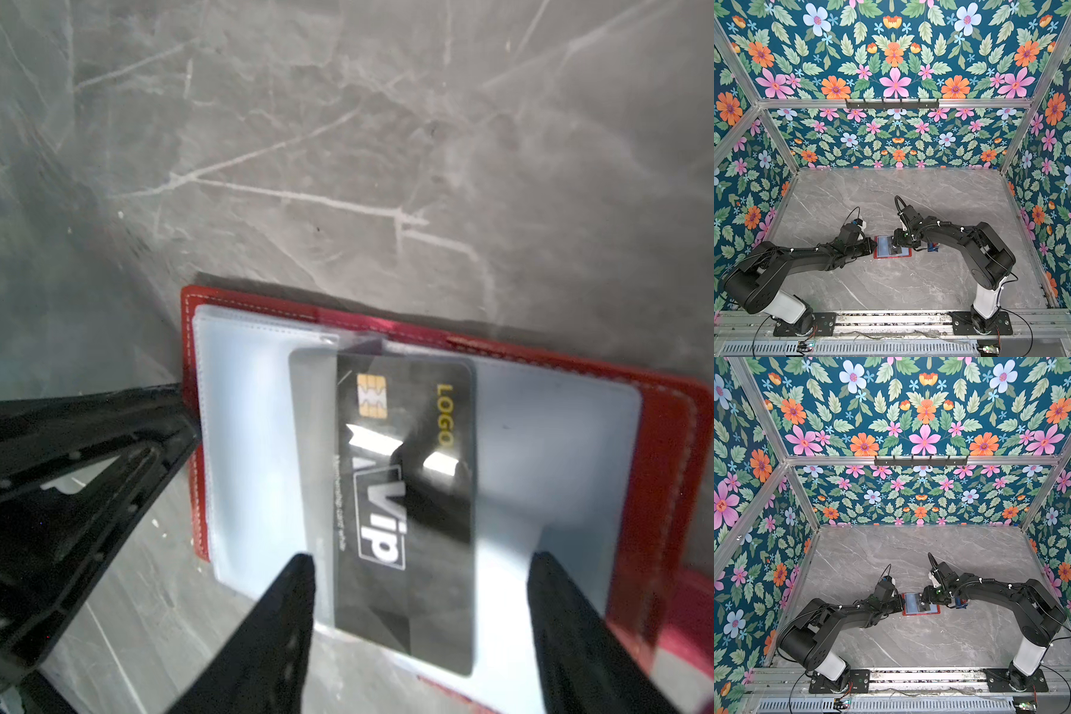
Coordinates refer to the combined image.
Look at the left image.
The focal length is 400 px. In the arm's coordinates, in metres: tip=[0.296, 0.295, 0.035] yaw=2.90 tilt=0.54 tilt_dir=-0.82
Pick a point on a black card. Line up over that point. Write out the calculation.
Black card: pixel (409, 495)
Going straight down, the gripper lands at: (436, 539)
Gap right in the image ≈ -0.008 m
Gap up in the image ≈ 0.011 m
Image right, in the arm's axes = (cos(yaw), sin(yaw)) = (cos(2.90), sin(2.90)) = (-0.971, 0.239)
Image up, in the arm's axes = (-sin(yaw), cos(yaw)) = (-0.239, -0.971)
Move = gap right × image right + gap up × image up = -0.008 × (-0.971, 0.239) + 0.011 × (-0.239, -0.971) = (0.005, -0.013) m
New position = tip + move = (0.296, 0.295) + (0.005, -0.013) = (0.301, 0.282) m
Distance to move = √(0.005² + (-0.013)²) = 0.014 m
Lined up before the move (within 0.02 m)? 0.014 < 0.02, so yes
